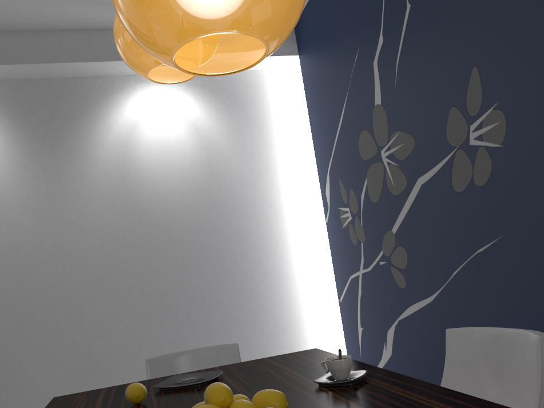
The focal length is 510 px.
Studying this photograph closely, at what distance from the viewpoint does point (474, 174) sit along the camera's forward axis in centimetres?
261

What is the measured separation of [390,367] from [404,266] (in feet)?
2.84

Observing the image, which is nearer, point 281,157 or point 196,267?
point 196,267

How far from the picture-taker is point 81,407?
174 centimetres

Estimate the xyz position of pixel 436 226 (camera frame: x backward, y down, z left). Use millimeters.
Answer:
(-2989, 134, -964)

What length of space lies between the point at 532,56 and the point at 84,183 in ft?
12.1

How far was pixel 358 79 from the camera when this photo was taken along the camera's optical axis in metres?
3.76

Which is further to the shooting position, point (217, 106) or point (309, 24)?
point (217, 106)

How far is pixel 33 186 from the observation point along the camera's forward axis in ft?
14.5

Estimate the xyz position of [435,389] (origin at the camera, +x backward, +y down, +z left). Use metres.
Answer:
(-1.32, 0.48, -0.42)

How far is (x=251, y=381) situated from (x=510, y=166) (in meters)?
1.54

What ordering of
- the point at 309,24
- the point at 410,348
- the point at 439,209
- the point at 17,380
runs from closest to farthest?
the point at 439,209, the point at 410,348, the point at 17,380, the point at 309,24

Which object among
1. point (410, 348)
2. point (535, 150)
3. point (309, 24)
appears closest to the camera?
point (535, 150)

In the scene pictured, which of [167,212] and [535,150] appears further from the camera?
[167,212]

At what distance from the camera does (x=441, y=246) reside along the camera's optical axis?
2958 millimetres

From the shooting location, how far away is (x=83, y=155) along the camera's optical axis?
4570 mm

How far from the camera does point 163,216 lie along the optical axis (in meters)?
4.65

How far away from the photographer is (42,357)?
4207 millimetres

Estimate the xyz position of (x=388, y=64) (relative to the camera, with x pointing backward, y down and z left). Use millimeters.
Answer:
(-3327, -907, -758)

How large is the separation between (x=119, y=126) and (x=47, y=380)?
7.53 ft

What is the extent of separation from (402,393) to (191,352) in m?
1.66

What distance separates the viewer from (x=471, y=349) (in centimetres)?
209

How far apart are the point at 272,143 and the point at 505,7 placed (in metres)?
2.95
